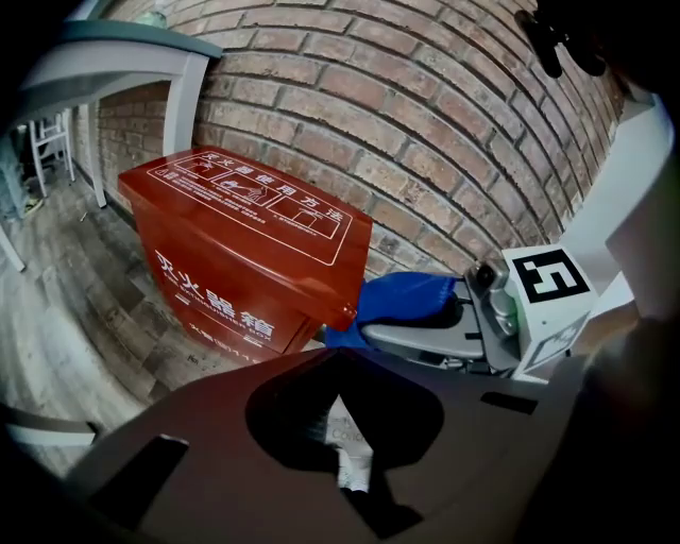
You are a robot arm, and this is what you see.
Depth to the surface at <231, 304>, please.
roughly 17.7 centimeters

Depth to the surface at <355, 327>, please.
roughly 14.2 centimeters

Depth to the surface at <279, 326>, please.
roughly 18.3 centimeters

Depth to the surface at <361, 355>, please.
roughly 8.8 centimeters

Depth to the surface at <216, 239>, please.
roughly 11.1 centimeters

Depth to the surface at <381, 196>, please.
roughly 28.5 centimeters

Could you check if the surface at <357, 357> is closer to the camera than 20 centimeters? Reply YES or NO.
YES

